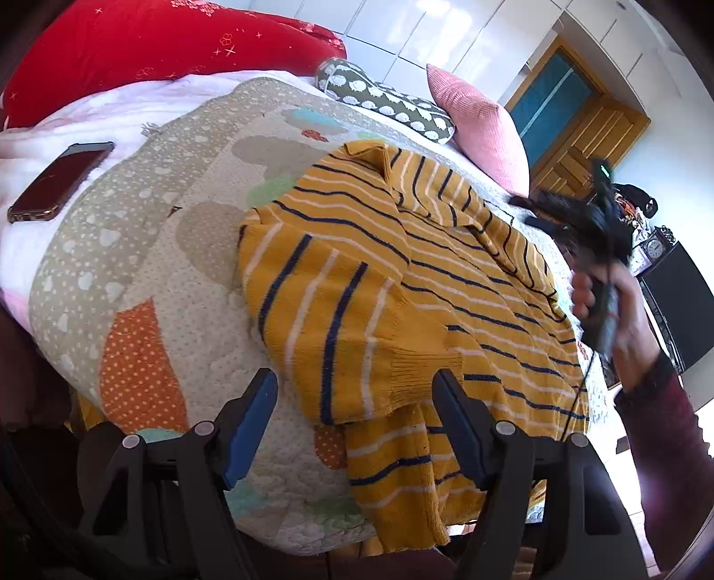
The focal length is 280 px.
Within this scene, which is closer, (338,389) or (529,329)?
(338,389)

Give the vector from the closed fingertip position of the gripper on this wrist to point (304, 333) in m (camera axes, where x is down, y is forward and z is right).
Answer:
(-0.018, 0.009, -0.026)

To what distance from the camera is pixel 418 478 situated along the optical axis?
138 millimetres

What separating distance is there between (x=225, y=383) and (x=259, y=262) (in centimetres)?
7.3

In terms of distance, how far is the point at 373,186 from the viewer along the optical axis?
0.270m

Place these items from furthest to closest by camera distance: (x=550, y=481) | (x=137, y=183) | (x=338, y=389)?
(x=137, y=183) → (x=338, y=389) → (x=550, y=481)

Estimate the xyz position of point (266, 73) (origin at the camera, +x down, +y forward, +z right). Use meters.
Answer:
(-0.515, 0.440, -0.200)

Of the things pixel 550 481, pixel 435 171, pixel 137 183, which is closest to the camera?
pixel 550 481

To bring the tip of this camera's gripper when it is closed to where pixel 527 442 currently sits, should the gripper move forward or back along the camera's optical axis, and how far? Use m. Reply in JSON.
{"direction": "back", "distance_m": 0.070}

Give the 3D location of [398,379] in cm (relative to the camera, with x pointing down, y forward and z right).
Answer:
(4.1, 13.8, 2.3)

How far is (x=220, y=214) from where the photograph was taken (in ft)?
0.633

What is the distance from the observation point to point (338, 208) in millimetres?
230

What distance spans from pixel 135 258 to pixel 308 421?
156mm

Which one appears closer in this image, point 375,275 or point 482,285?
point 375,275

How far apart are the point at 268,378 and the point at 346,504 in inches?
5.70

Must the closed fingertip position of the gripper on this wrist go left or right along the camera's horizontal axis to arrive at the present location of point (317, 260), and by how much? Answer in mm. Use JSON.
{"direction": "left", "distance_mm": 23}

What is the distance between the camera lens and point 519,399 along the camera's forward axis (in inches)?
7.65

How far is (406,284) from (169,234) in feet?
0.631

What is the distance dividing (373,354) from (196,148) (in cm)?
29.2

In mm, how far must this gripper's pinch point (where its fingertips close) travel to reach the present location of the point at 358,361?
7

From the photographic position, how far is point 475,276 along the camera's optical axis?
283 mm

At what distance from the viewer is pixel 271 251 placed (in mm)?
161

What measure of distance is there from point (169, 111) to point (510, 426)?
0.468 meters

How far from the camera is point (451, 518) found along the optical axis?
150mm

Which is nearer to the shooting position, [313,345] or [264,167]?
[313,345]

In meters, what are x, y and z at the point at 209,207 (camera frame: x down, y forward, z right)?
(-0.076, 0.192, -0.119)

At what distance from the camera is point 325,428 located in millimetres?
152
